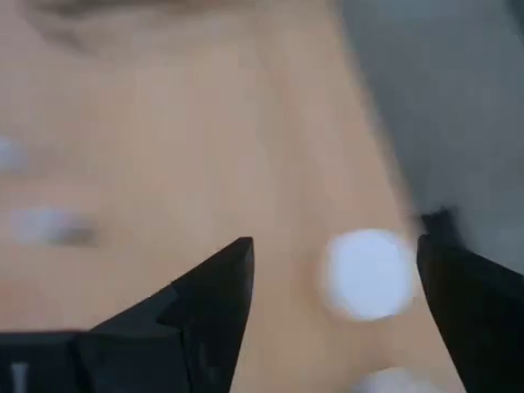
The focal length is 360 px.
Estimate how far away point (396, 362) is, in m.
0.23
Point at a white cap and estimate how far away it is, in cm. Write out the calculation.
Location: (368, 272)
Opposite edges: (370, 229), (370, 320)
Size in the image = 320 - 229 = 91 px
Real size ≈ 4.4 cm
Distance from the camera = focal length · real size / size in the image = 360 · 4.4 / 91 = 17.4 cm
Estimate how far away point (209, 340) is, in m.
0.07
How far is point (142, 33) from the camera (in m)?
0.42
